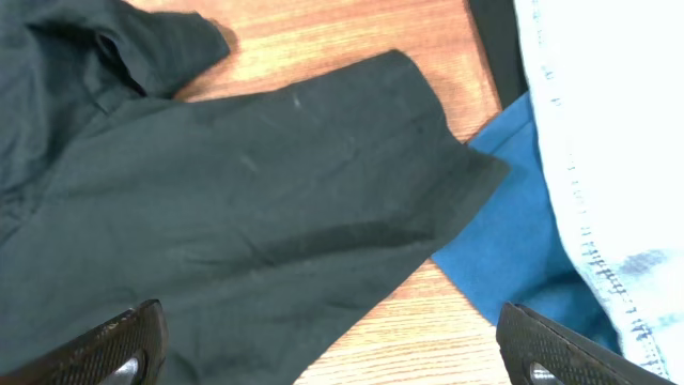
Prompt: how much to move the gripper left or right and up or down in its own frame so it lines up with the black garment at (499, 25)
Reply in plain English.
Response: Move the gripper 13.0 cm to the right and 7.8 cm up.

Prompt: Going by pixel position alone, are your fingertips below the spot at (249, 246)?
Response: Yes.

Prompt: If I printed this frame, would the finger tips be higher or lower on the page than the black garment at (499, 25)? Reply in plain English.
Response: The finger tips are lower in the frame.

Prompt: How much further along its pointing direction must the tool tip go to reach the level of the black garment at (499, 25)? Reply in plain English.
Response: The black garment at (499, 25): 24.1 cm.

